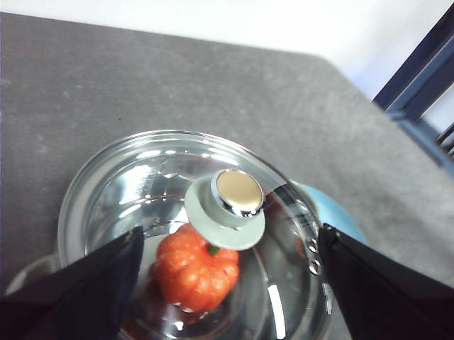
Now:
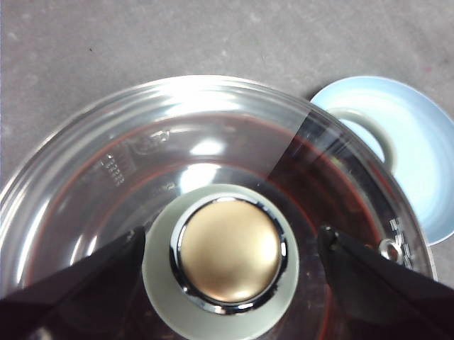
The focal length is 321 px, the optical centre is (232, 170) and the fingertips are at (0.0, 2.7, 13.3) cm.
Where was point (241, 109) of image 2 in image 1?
[238, 165]
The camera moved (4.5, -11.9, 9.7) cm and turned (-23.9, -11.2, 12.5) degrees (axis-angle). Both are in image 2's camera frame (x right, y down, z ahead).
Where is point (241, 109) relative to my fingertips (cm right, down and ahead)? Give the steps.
Match in image 1: (238, 165)
Lens distortion: small
With the camera's turn undone = (238, 165) rotated by (23.9, 11.2, -12.5) degrees = (289, 12)
Shift in y = 12 − 109 = -97 px
Pixels from centre = 12 − 170 = -158 px
Depth = (focal length × move down − pixels from centre × move ahead) / shift = (321 × (-11.9) − (-158) × 9.7) / (-97) = (-3819.9 − (-1532.6)) / (-97) = -2287.3 / (-97) = 23.6 cm
Right of the camera = (x − centre x) × depth / focal length = (241 − 232) × 23.6 / 321 = 0.7 cm
Down from the camera = (y − centre y) × depth / focal length = (109 − 170) × 23.6 / 321 = -4.5 cm
Offset = (right, down, depth) − fingertips = (0.7, -4.5, 23.6) − (0.0, 2.7, 13.3) = (0.7, -7.2, 10.3) cm
If I closed now, would that point be between the fingertips? no
